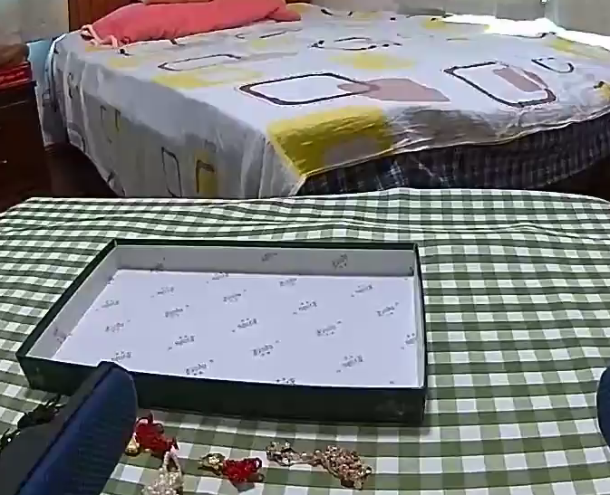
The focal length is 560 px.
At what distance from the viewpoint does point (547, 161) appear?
1.215 metres

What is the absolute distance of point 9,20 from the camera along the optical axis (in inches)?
85.99

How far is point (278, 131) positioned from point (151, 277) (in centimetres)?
34.0

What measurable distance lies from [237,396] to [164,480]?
85 mm

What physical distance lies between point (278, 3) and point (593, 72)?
5.154 ft

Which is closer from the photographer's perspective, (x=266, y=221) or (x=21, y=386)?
(x=21, y=386)

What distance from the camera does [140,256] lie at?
602 millimetres

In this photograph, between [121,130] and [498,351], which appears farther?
[121,130]

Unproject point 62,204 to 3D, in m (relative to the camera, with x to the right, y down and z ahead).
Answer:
(-0.402, -0.064, 0.860)

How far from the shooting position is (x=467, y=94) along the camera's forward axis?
1.111m

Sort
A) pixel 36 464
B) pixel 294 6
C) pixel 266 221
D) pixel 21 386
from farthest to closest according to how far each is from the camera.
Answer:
pixel 294 6
pixel 266 221
pixel 21 386
pixel 36 464

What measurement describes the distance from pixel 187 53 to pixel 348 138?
0.986 metres

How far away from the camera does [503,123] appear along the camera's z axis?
107.6 cm

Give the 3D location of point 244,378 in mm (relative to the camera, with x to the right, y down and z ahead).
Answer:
(-50, 106, 443)

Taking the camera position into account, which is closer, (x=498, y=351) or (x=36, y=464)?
(x=36, y=464)

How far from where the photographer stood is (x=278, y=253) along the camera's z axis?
575mm

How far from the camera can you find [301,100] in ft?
3.195

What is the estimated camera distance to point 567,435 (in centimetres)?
35.4

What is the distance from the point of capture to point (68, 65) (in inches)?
80.28

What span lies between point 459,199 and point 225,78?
66.6 centimetres

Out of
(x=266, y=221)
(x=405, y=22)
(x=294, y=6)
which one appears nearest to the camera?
(x=266, y=221)

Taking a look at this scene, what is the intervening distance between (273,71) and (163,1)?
1389 millimetres

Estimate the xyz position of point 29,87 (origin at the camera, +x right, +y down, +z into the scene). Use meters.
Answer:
(-1.182, -0.649, 2.092)
